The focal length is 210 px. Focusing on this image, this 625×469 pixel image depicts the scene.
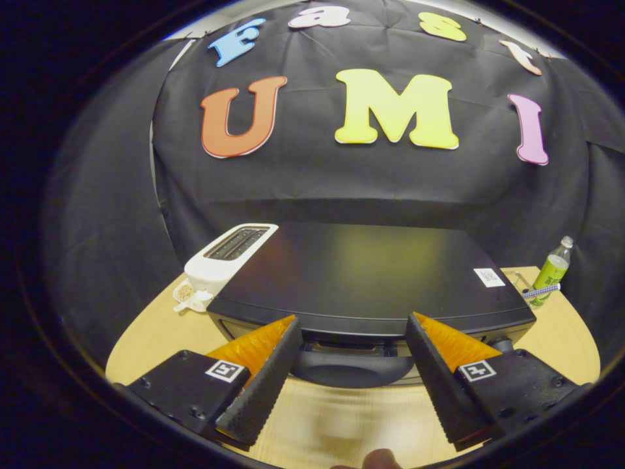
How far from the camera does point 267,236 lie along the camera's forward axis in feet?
1.249

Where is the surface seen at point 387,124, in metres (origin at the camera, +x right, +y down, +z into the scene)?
(0.184, -0.344, 0.478)

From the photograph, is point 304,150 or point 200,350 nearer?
point 200,350

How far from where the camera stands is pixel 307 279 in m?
0.207

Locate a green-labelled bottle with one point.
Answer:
[551,270]

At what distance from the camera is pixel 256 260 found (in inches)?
9.80

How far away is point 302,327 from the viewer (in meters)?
0.147

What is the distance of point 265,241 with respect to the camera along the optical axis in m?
0.293

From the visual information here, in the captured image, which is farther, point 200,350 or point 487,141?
point 487,141

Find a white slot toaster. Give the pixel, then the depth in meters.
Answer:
(226, 257), 0.324 meters

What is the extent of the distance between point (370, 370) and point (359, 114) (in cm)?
61.1

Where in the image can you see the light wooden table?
[148,339]

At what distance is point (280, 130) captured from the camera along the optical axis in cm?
53.2

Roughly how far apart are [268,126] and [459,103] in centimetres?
56.5

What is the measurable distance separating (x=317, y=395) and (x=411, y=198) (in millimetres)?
547

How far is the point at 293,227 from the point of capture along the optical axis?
0.334m

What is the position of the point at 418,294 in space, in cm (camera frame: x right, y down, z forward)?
(9.2, 6.1, 16.5)

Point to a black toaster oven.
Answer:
(362, 273)

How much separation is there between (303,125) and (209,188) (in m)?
0.361

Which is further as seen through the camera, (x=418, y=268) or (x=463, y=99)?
(x=463, y=99)

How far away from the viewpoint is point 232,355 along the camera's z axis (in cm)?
8.7
